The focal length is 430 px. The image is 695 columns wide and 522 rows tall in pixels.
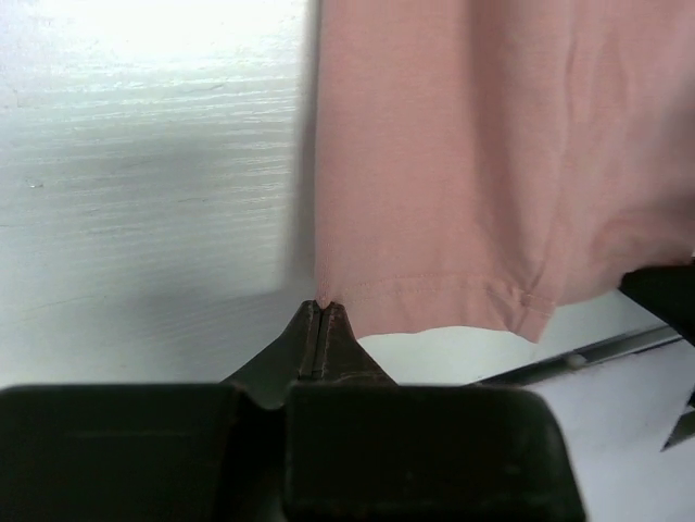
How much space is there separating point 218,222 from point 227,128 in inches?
1.21

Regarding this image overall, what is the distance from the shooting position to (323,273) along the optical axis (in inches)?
6.33

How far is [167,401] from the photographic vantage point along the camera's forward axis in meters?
0.03

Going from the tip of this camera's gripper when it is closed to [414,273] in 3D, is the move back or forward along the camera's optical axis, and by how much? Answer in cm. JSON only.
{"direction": "forward", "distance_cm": 2.7}

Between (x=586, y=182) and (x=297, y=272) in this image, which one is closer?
(x=297, y=272)

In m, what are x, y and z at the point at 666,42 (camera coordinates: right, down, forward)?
(0.132, -0.090, 0.170)

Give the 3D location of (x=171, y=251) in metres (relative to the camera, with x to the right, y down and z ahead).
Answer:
(-0.056, -0.004, 0.142)

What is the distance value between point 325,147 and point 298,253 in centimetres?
4.0

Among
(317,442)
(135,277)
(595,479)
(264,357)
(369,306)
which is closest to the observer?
(317,442)

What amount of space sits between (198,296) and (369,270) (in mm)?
65

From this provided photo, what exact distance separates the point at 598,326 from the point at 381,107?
0.19m

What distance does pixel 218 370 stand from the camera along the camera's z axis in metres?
0.17

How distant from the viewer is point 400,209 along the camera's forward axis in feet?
0.53

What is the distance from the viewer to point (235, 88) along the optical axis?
0.421ft

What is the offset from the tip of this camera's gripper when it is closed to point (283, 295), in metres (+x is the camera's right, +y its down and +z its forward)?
(-0.016, -0.005, 0.014)

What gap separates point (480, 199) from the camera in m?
0.17

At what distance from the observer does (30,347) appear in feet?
0.46

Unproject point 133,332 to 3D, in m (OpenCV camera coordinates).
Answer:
(-0.072, 0.024, 0.149)

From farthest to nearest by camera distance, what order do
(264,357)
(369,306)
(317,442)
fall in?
(369,306) → (264,357) → (317,442)

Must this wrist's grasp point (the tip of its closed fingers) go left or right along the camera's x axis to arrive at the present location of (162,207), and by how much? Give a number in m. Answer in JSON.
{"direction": "left", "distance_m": 0.051}

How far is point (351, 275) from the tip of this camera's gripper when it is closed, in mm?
23

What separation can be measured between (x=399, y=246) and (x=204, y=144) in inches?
3.18

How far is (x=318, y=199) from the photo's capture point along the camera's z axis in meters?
0.15

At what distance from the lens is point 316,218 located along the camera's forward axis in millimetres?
152

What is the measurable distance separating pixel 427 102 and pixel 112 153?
10.3 cm

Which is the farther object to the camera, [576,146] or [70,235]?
[576,146]

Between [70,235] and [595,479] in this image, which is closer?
[70,235]
